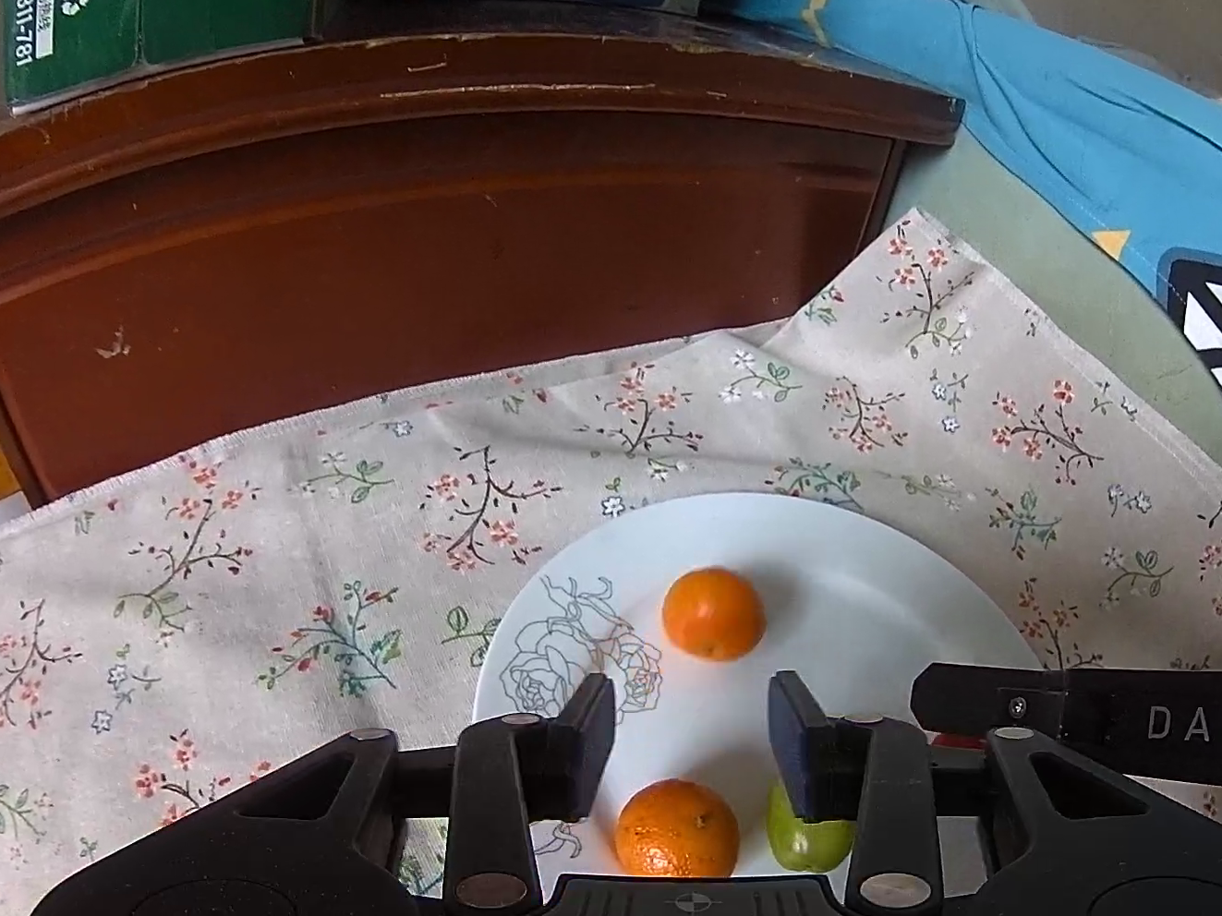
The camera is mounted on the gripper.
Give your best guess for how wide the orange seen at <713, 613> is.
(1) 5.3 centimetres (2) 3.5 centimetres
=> 2
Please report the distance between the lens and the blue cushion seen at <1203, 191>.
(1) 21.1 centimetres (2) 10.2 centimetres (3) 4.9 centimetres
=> 1
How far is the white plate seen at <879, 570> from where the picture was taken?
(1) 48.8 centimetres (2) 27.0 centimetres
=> 2
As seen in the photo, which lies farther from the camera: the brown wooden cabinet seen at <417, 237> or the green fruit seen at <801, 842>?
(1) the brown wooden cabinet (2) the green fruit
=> 1
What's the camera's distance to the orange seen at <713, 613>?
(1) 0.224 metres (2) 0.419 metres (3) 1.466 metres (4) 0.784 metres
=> 1
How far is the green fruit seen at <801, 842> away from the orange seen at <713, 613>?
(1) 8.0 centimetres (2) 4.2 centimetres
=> 1
